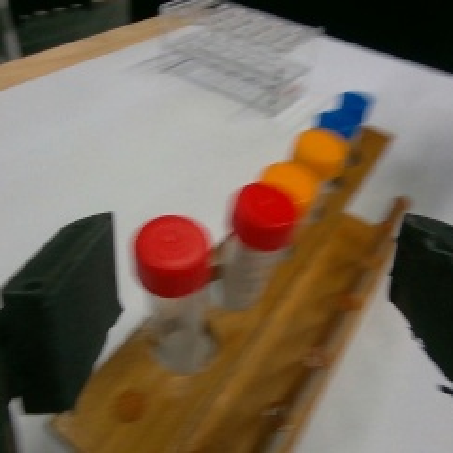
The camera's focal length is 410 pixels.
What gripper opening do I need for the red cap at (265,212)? approx. 1.8 cm
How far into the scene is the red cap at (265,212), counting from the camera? approx. 12.1 cm
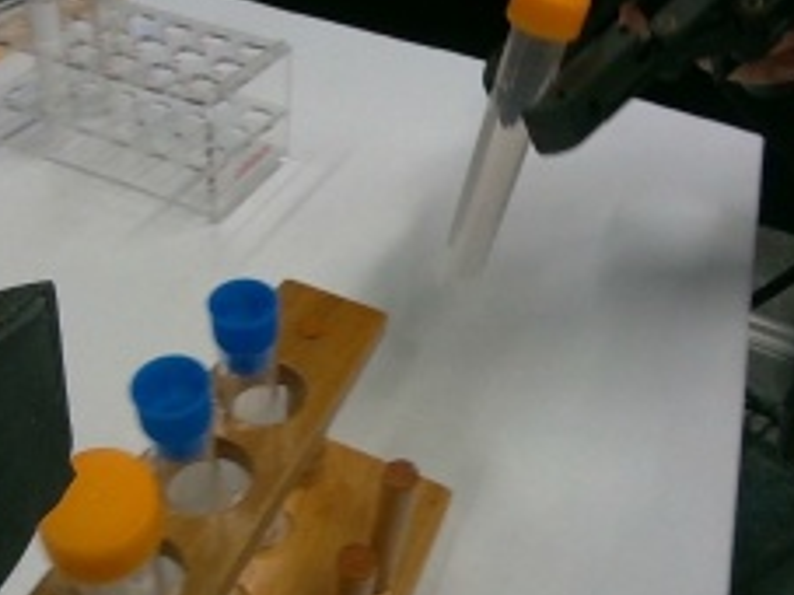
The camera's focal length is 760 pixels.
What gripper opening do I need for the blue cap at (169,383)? approx. 1.4 cm
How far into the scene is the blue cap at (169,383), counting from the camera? approx. 15.6 cm
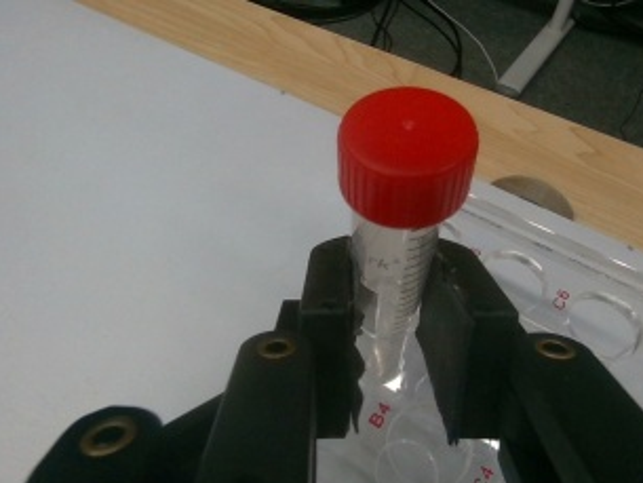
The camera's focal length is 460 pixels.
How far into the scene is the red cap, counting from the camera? approx. 5.6 cm
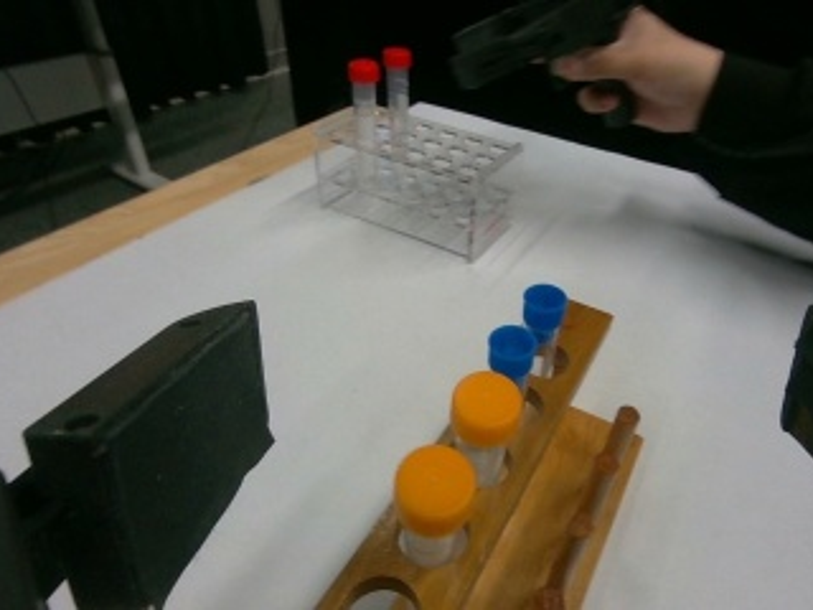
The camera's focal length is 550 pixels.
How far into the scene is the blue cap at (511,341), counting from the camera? approx. 19.1 cm
